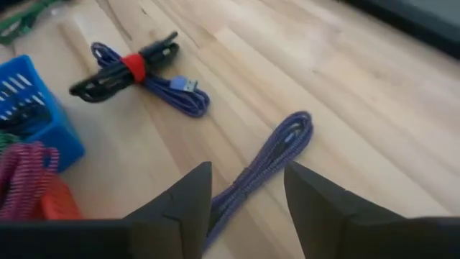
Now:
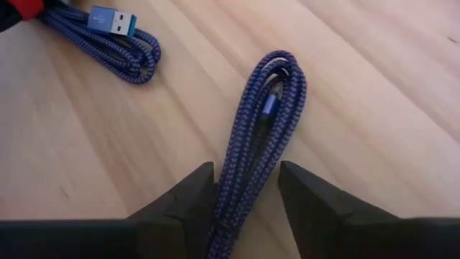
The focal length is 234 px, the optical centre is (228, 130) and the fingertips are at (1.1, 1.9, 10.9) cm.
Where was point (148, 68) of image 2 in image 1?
[202, 109]
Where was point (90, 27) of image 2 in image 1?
[170, 87]
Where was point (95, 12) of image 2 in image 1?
[175, 80]
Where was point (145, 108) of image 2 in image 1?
[199, 130]
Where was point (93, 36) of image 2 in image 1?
[172, 91]
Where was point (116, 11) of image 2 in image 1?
[187, 79]
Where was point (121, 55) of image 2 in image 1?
[186, 101]
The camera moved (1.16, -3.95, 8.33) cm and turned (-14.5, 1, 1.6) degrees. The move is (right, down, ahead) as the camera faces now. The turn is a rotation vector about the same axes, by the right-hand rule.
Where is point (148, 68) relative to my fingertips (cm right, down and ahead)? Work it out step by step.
Match in image 1: (202, 109)
Lens distortion: small
With the camera's turn undone = (202, 109) rotated by (14.5, -1, -1.6) degrees = (195, 47)
Disparity in x = 195 − 148 = 47 px
Pixels from centre = 195 − 228 = -33 px
Depth = (focal length × move right − pixels from centre × move ahead) ÷ disparity = (234 × 1.16 − (-33) × 8.33) ÷ 47 = (271.44 − (-274.89)) ÷ 47 = 546.33 ÷ 47 = 11.6 cm
Right of the camera = (x − centre x) × depth ÷ focal length = (148 − 228) × 11.6 ÷ 234 = -4.0 cm
Down from the camera = (y − centre y) × depth ÷ focal length = (68 − 130) × 11.6 ÷ 234 = -3.1 cm
Offset = (right, down, depth) − fingertips = (-4.0, -3.1, 11.6) − (1.1, 1.9, 10.9) = (-5.1, -5.0, 0.7) cm
If I closed now, would that point be between the fingertips? no
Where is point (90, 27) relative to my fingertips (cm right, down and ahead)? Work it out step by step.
Match in image 1: (170, 87)
Lens distortion: small
With the camera's turn undone = (170, 87) rotated by (14.5, -1, -1.6) degrees = (158, 23)
Disparity in x = 158 − 90 = 68 px
Pixels from centre = 158 − 228 = -70 px
Depth = (focal length × move right − pixels from centre × move ahead) ÷ disparity = (234 × 1.16 − (-70) × 8.33) ÷ 68 = (271.44 − (-583.1)) ÷ 68 = 854.54 ÷ 68 = 12.6 cm
Right of the camera = (x − centre x) × depth ÷ focal length = (90 − 228) × 12.6 ÷ 234 = -7.4 cm
Down from the camera = (y − centre y) × depth ÷ focal length = (27 − 130) × 12.6 ÷ 234 = -5.5 cm
Offset = (right, down, depth) − fingertips = (-7.4, -5.5, 12.6) − (1.1, 1.9, 10.9) = (-8.5, -7.4, 1.7) cm
If I closed now, would that point be between the fingertips? no
